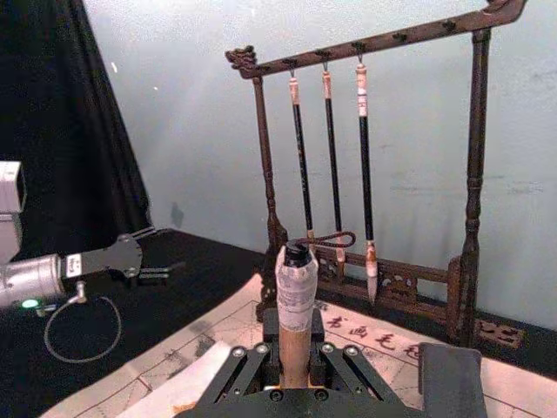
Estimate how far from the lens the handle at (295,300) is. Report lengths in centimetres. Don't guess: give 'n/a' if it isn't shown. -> About 11.3cm
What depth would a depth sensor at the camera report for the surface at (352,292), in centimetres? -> About 43.1cm
